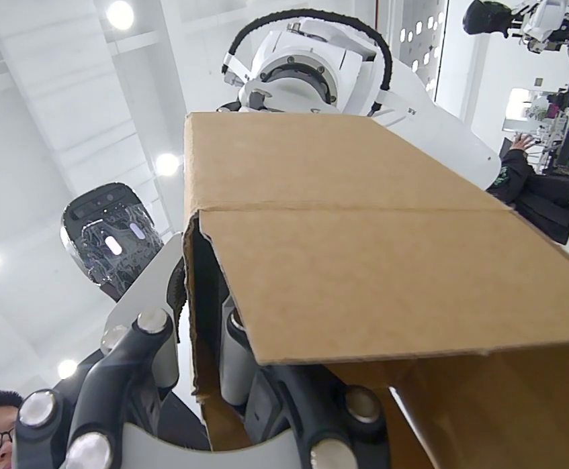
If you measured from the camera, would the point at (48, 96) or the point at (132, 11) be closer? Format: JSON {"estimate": "point at (48, 96)"}
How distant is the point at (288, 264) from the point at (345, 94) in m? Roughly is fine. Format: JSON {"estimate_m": 0.3}
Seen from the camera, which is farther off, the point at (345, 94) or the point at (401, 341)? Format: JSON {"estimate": "point at (345, 94)"}
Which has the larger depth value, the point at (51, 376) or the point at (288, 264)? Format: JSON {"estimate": "point at (51, 376)"}
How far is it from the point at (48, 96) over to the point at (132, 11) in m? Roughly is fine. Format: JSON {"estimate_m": 1.5}
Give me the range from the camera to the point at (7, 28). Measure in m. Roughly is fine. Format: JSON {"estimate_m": 2.2}
